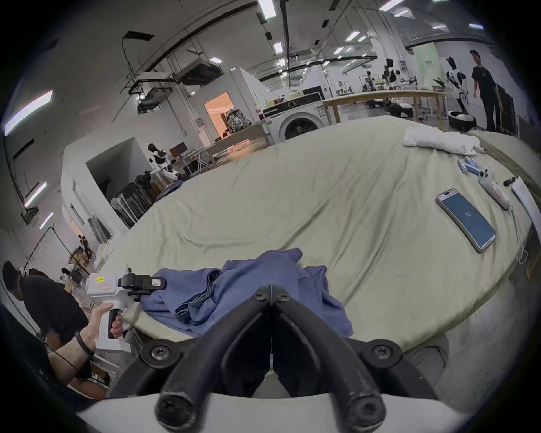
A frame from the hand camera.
Prompt: Is point (x=311, y=133) further back in the scene than point (x=271, y=130)?
[A] No [B] Yes
Response: A

Prompt: closer to camera: point (x=319, y=164) or point (x=155, y=159)?
[A] point (x=319, y=164) [B] point (x=155, y=159)
Response: A

Prompt: Which is nearer to us in this shot, point (x=144, y=209) or point (x=364, y=175)?
[A] point (x=144, y=209) [B] point (x=364, y=175)
Response: B

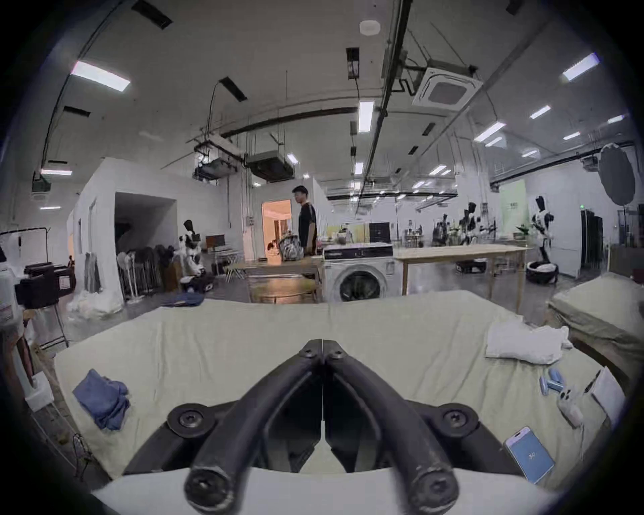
Prompt: Is point (x=365, y=113) further back in the scene than point (x=264, y=134)?
[A] Yes [B] No
Response: B

Prompt: closer to camera: point (x=280, y=288) or point (x=328, y=180)?
[A] point (x=328, y=180) [B] point (x=280, y=288)
Response: B

Prompt: Which is nearer to us in this shot, point (x=270, y=268) or point (x=277, y=202)?
[A] point (x=270, y=268) [B] point (x=277, y=202)
Response: A

